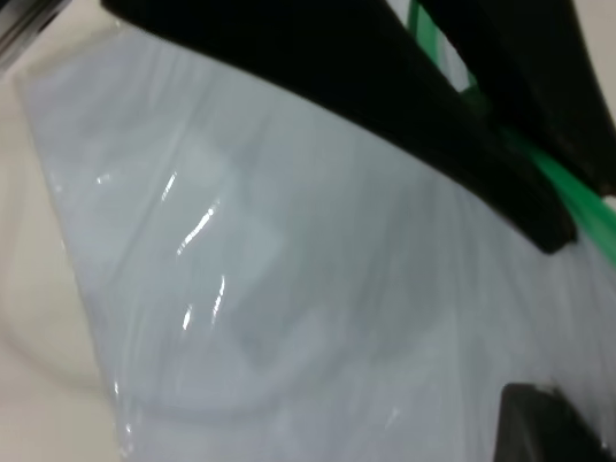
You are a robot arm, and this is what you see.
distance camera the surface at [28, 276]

It's roughly 30.6 cm from the lens.

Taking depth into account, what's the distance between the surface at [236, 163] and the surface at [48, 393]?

I get 12.2 cm.

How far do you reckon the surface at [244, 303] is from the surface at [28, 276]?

My estimate is 11.0 cm.

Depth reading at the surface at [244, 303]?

About 25.9 cm.

